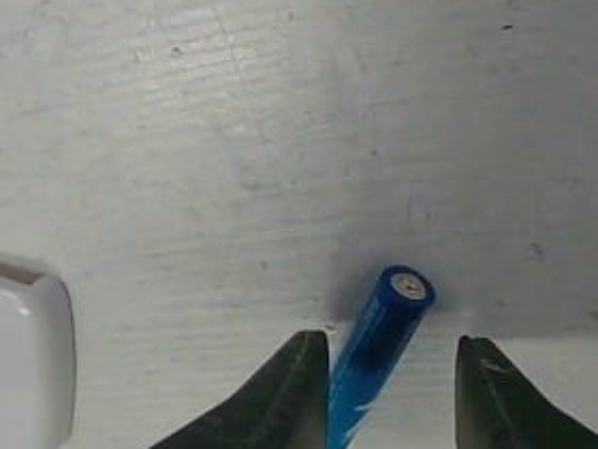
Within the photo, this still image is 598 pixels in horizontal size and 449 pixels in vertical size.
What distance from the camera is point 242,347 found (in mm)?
166

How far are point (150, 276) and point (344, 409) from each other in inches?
1.73

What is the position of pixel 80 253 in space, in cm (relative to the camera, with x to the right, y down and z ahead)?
(-4.0, 0.5, 16.1)

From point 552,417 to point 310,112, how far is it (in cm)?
6.3

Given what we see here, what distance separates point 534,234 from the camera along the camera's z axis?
0.139 meters

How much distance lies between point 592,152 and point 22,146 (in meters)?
0.096

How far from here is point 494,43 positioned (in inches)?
4.86

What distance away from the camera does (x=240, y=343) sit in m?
0.165

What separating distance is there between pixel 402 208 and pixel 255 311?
37 mm

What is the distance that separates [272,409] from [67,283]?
0.075 m

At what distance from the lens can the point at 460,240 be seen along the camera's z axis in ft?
0.469

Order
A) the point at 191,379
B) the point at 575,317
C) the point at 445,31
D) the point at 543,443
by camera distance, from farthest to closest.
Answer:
the point at 191,379 → the point at 575,317 → the point at 445,31 → the point at 543,443

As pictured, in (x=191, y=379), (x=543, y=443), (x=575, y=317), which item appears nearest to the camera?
(x=543, y=443)

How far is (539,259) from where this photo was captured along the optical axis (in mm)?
142

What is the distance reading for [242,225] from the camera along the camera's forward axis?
15.0 centimetres

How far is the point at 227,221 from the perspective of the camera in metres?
0.150

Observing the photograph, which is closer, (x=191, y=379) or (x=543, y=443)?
(x=543, y=443)

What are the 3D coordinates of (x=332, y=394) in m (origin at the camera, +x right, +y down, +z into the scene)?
(0.006, 0.032, 0.158)

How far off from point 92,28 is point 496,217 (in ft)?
0.233

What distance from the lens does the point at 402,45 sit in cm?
12.7

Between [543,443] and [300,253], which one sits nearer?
[543,443]

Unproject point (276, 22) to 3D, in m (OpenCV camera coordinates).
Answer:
(-0.003, -0.030, 0.129)

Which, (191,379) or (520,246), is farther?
(191,379)
